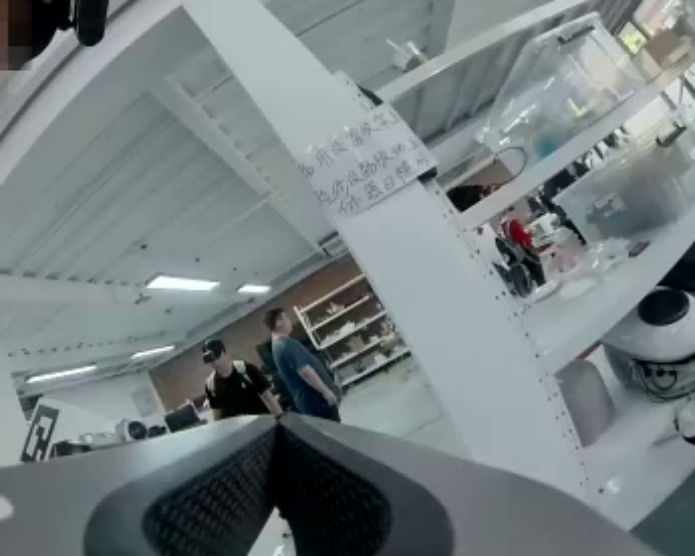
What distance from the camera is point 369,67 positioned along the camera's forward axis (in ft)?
7.238

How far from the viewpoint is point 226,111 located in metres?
1.809

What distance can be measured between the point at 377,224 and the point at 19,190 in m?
1.804

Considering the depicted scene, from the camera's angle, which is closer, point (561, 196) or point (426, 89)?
point (426, 89)

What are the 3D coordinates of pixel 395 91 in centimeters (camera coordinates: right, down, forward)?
(15.6, -53.3, 80.9)

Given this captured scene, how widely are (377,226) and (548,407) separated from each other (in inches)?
22.43

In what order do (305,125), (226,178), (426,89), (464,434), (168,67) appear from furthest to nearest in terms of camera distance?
(226,178), (168,67), (426,89), (305,125), (464,434)

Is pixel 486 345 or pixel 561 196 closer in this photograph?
pixel 486 345

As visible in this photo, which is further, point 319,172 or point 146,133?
point 146,133

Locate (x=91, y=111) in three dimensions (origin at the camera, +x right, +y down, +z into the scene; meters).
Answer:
(-1.125, -0.774, 0.964)

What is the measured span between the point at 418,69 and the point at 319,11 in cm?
124.0

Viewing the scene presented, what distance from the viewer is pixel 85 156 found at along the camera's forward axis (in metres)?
1.293

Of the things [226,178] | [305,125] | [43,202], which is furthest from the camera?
[226,178]

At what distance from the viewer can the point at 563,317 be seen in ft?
2.860

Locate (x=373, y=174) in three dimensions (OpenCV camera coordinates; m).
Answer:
(0.065, -0.240, 0.695)

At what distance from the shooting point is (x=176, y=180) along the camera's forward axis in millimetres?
2047

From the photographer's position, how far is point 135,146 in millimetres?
1508

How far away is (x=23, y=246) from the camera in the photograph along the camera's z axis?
1.441 m

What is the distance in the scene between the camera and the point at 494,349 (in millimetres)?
648

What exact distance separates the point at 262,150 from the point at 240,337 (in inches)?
115.06

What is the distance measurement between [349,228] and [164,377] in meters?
4.801

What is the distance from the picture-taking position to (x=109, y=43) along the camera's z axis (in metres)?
0.833

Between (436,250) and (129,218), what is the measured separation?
8.062ft
